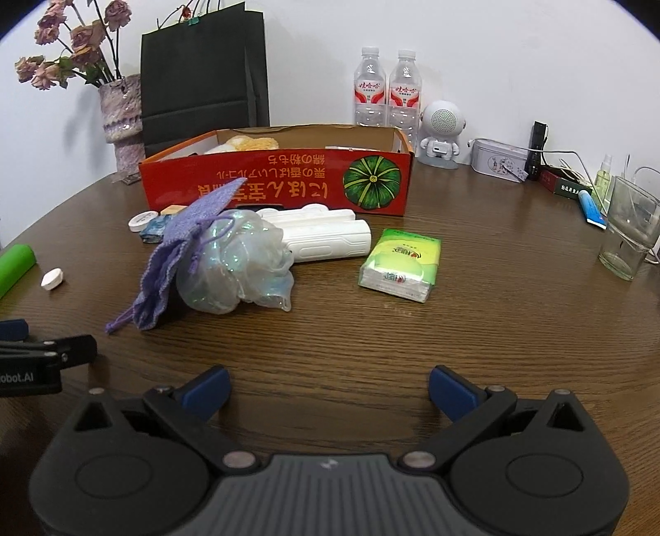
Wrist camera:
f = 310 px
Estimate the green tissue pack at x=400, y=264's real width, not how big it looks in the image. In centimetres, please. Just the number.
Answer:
4.9
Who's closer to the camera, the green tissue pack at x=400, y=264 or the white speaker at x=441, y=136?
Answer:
green tissue pack
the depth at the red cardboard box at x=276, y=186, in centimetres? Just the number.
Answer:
30.7
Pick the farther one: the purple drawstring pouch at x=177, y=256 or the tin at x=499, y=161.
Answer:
tin
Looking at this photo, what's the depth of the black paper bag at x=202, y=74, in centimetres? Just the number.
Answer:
41.4
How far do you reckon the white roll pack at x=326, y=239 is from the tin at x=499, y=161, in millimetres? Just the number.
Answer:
463
